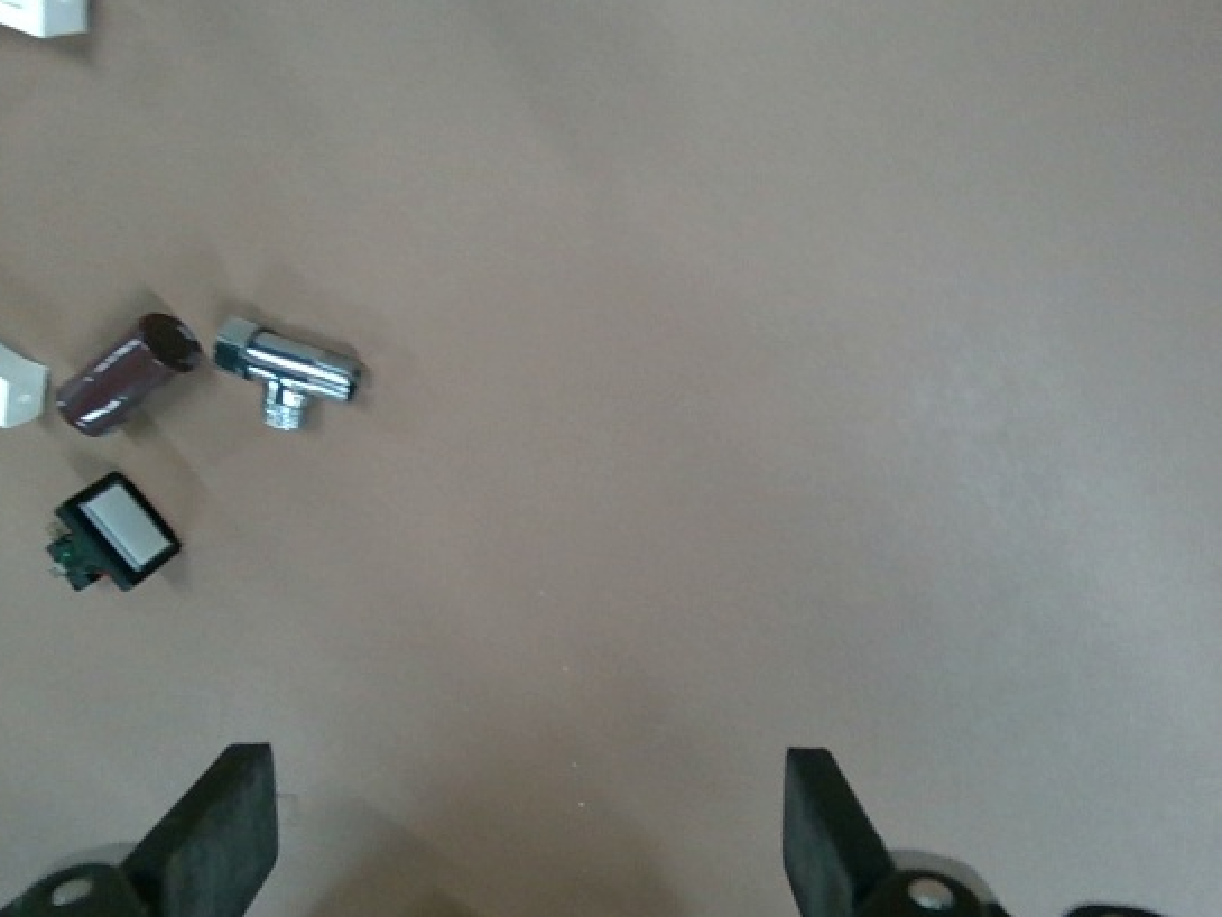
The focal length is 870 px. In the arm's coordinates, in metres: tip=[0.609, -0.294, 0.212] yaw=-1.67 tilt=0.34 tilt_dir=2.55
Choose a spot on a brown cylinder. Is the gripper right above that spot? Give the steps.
Brown cylinder: at (160, 350)
Spot straight below the gripper: (641, 421)
Error right in the picture ≈ -0.202 m
Error up in the picture ≈ 0.032 m
Picture right, in the arm's axes = (cos(yaw), sin(yaw)) = (cos(-1.67), sin(-1.67)) = (-0.099, -0.995)
Picture up, in the arm's axes = (-sin(yaw), cos(yaw)) = (0.995, -0.099)
Move = error right * picture right + error up * picture up = -0.202 * (-0.099, -0.995) + 0.032 * (0.995, -0.099) = (0.052, 0.198) m
Target = tip + move = (0.609, -0.294) + (0.052, 0.198) = (0.661, -0.096) m
Length of the move = sqrt(0.052^2 + 0.198^2) = 0.205 m
Lined up (within 0.02 m)? 0.205 >= 0.02, so no
